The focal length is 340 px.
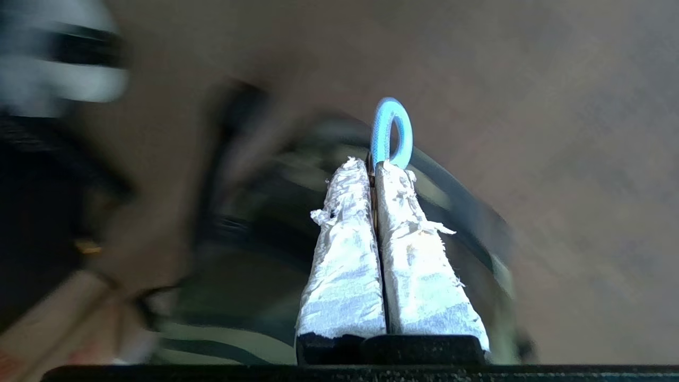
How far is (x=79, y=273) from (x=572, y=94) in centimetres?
61.8

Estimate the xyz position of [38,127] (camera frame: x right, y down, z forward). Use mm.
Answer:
(-302, -66, 338)

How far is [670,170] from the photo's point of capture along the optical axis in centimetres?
23.3

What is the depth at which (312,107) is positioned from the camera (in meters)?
0.290

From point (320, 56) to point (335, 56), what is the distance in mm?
13

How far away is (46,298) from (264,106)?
410 millimetres

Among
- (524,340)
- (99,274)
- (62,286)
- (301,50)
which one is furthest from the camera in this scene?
(99,274)

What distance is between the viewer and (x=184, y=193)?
0.394 metres

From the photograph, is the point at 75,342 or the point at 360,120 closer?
the point at 360,120

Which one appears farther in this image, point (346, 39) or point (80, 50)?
point (80, 50)

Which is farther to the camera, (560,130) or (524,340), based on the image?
(524,340)

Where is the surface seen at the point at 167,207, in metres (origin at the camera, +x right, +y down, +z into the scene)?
(-0.211, 0.019, 0.416)

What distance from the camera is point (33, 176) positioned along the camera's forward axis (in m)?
0.332

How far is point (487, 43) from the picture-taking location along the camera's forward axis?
0.227 metres

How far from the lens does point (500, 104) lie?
0.804 ft

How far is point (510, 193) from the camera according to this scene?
0.277 meters

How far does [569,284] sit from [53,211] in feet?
1.699

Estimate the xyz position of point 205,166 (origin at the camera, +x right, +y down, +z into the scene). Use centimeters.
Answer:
(-14.4, -2.7, 36.4)

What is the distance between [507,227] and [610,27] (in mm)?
162

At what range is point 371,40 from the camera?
0.248 metres

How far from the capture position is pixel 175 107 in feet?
1.090

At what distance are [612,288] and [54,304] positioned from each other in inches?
26.07

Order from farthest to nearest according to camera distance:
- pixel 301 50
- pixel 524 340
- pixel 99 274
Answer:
pixel 99 274
pixel 524 340
pixel 301 50
